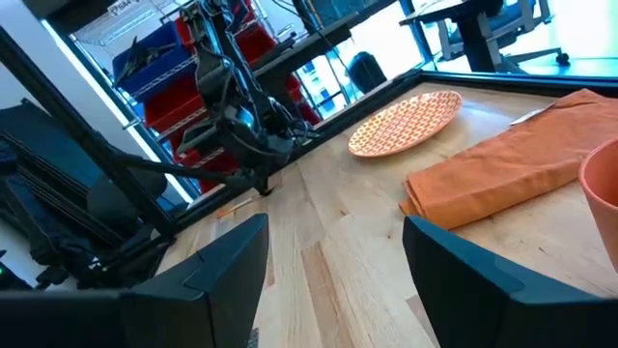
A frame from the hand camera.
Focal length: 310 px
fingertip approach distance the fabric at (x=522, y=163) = 0.216 meters.
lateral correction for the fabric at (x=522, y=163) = Right.
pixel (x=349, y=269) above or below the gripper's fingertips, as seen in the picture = Below.
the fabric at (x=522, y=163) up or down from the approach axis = Down.
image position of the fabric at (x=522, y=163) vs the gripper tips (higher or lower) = Higher.
